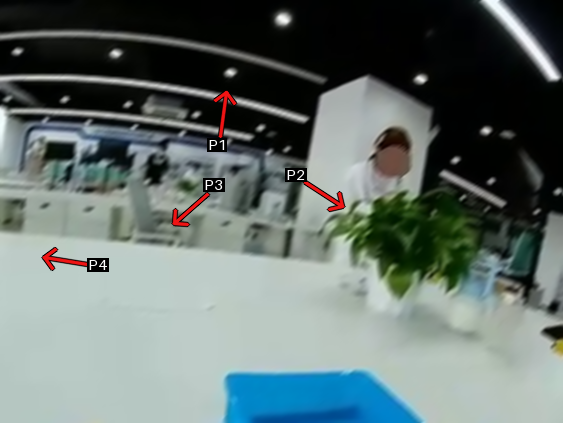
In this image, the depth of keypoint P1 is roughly 15.5 feet.
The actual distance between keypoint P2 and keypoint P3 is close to 4.9 feet.
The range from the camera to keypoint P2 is 9.7 feet.
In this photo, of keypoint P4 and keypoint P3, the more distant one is keypoint P3.
